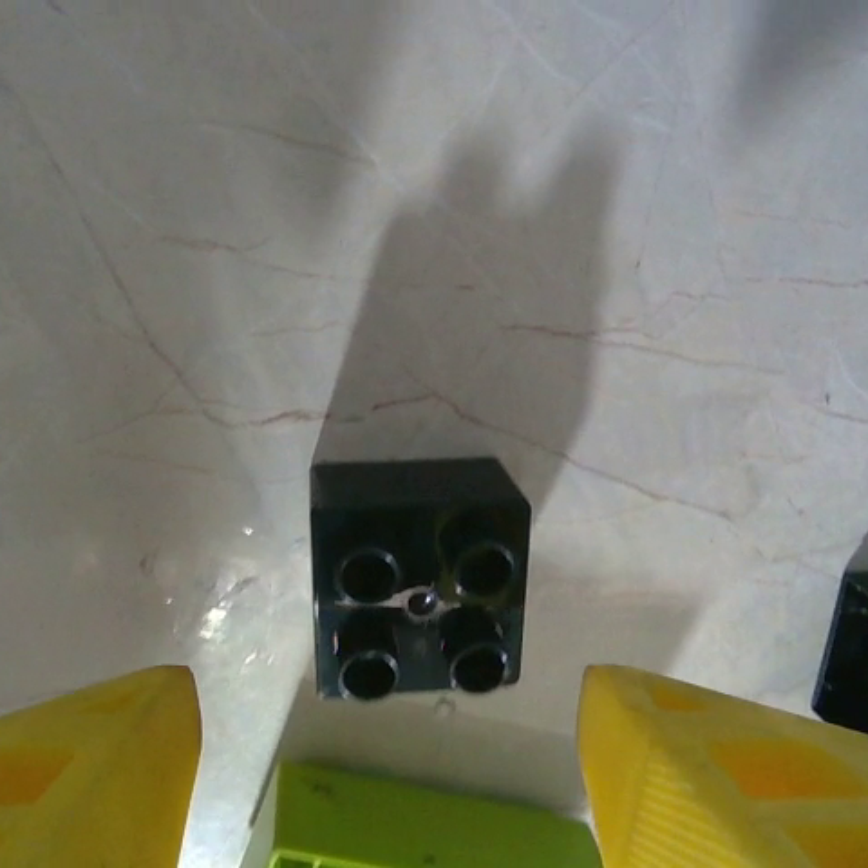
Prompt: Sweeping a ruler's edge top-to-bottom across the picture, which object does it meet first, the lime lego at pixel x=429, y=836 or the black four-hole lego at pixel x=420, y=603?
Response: The black four-hole lego.

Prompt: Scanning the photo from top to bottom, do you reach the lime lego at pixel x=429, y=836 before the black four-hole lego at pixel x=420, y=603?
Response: No.

